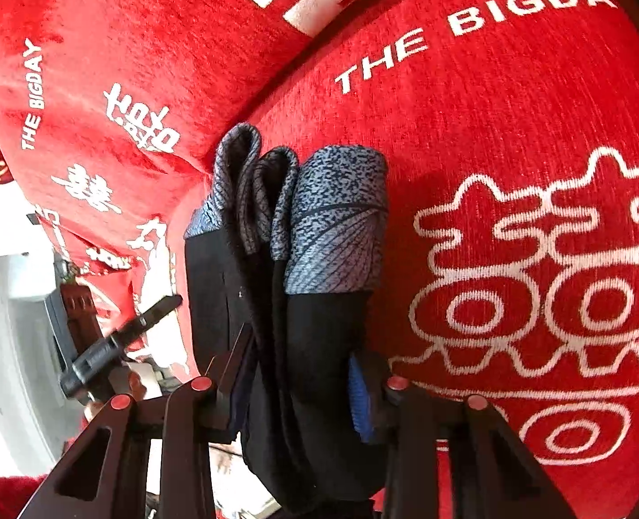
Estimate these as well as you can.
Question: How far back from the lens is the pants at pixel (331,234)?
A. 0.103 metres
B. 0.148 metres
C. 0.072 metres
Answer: A

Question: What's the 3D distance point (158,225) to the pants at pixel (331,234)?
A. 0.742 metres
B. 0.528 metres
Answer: A

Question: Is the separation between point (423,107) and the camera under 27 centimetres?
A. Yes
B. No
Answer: A

